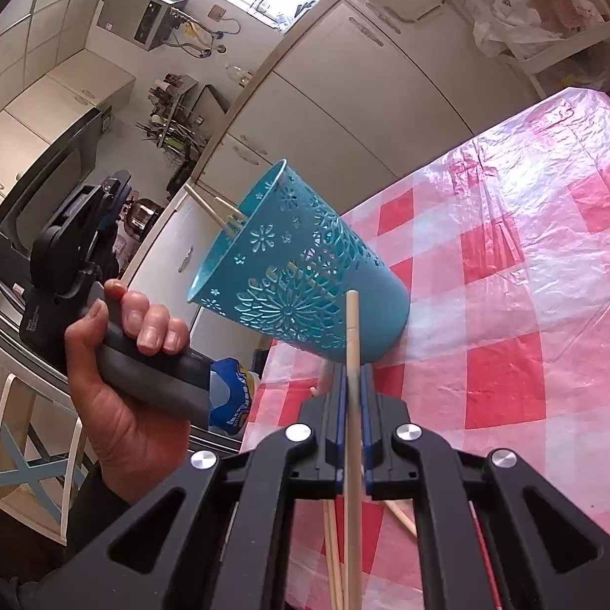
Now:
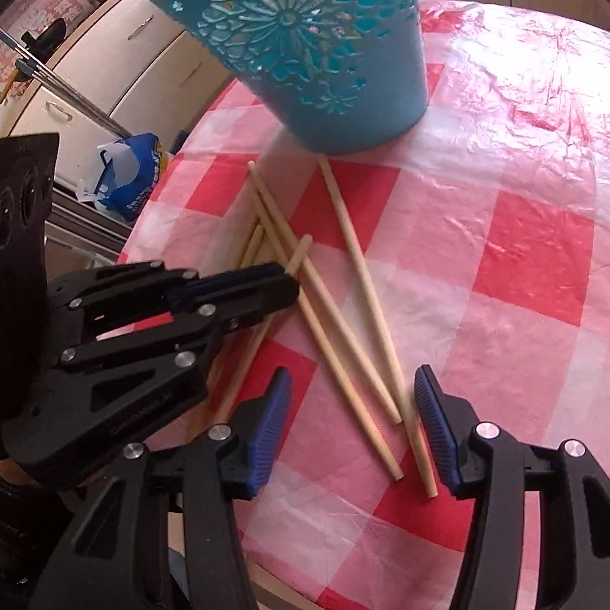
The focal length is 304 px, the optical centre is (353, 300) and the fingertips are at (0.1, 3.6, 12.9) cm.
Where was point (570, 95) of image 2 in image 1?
[499, 226]
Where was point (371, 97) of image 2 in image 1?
[363, 328]
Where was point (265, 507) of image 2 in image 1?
[366, 609]
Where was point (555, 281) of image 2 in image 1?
[519, 395]
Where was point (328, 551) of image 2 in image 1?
out of view
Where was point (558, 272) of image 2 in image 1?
[520, 387]
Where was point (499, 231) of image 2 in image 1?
[473, 380]
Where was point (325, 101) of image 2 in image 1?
[337, 342]
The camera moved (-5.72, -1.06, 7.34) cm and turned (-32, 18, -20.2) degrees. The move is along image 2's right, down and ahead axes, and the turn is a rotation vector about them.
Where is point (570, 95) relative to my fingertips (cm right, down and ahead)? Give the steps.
Match in image 1: (499, 226)
Lens distortion: too large to triangulate
Estimated depth ≈ 13.1 cm
Right of the camera ≈ 14.8 cm
Down from the camera ≈ -14.0 cm
From the fingertips = (right, down, depth) - fingertips = (14.8, -14.0, 13.1) - (0.1, 3.6, 12.9) = (14.7, -17.6, 0.2) cm
Between the fingers? no
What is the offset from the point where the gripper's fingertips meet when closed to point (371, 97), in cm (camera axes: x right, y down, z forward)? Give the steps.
Match in image 1: (363, 328)
Lens distortion: significant, but it mostly cancels in the depth
Corrected for the turn = (363, 328) rotated by (32, -18, 20.2) degrees = (282, 129)
Shift in x = 282 - 371 = -89 px
Pixels from centre = 282 - 353 = -71 px
Depth = (focal length · move right - pixels from centre · move ahead) / shift = (304 · (-5.72) - (-71) · 7.34) / (-89) = (-1738.88 - (-521.14)) / (-89) = -1217.74 / (-89) = 13.7 cm
Right of the camera ≈ 0.9 cm
Down from the camera ≈ -10.9 cm
From the fingertips = (right, down, depth) - fingertips = (0.9, -10.9, 13.7) - (0.1, 3.6, 12.9) = (0.8, -14.5, 0.8) cm
Between the fingers? no
